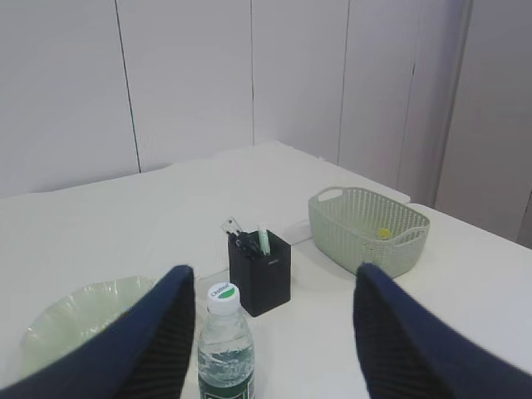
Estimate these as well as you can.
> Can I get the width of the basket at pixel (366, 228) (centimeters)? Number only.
21.4
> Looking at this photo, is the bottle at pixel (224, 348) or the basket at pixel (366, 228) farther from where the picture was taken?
basket
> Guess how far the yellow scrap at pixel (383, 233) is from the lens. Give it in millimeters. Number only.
806
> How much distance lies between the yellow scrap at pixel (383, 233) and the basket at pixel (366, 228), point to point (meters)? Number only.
0.055
